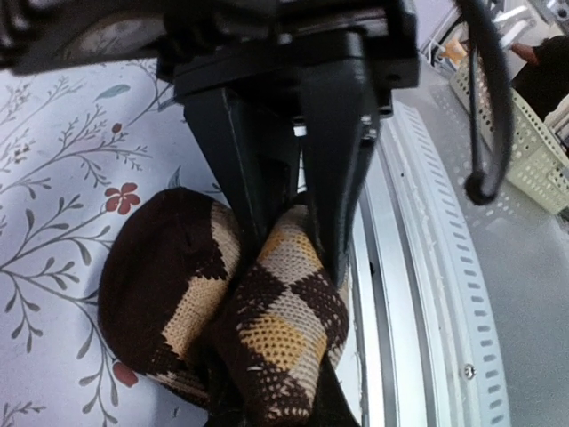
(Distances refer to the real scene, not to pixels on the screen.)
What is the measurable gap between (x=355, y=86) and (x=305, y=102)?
0.051 feet

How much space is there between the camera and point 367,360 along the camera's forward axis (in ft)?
0.43

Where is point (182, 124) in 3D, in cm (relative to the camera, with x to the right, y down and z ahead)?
(-5.9, -5.0, 16.9)

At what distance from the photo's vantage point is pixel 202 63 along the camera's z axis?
0.10 meters

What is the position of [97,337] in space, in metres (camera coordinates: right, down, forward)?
(-0.069, 0.048, 0.092)

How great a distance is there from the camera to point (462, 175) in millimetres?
279

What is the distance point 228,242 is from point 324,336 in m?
0.05

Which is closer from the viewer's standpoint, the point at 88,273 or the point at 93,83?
the point at 88,273

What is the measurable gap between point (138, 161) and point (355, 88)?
114 mm

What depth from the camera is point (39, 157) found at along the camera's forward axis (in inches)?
4.70

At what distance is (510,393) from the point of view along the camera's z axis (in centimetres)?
14.6

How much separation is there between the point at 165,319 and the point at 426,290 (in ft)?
0.50

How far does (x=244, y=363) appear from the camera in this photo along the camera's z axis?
2.57 inches

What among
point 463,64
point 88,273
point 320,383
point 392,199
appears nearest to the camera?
point 320,383

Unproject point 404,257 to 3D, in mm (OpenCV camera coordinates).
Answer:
(77, 30, 178)

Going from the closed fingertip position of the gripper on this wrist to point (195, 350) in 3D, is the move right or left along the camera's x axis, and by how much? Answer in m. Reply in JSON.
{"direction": "left", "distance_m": 0.029}

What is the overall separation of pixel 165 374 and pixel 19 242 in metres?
0.09

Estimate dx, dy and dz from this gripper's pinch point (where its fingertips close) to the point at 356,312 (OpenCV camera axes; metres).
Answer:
(0.037, 0.000, 0.050)

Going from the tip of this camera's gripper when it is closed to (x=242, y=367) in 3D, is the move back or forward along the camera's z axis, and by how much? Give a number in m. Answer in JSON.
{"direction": "back", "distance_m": 0.029}

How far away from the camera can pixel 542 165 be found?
0.31m

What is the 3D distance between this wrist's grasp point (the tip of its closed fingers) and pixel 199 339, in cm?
2.9

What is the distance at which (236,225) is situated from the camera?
0.12 meters

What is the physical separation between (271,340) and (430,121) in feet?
1.12

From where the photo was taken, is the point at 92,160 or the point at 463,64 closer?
the point at 92,160

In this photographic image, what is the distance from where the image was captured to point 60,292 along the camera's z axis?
0.10m

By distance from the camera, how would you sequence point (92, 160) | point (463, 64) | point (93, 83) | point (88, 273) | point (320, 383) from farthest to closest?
1. point (463, 64)
2. point (93, 83)
3. point (92, 160)
4. point (88, 273)
5. point (320, 383)

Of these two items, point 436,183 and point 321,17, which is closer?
point 321,17
